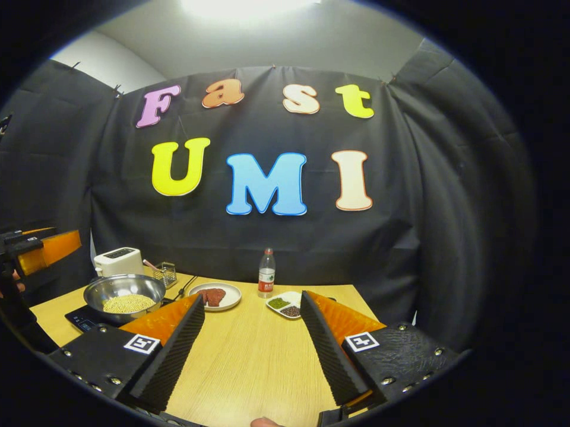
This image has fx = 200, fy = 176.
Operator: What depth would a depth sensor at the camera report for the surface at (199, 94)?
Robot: 78.6 cm
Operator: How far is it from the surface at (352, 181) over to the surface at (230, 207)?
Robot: 55.8 cm
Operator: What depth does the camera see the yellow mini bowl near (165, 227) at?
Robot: not found
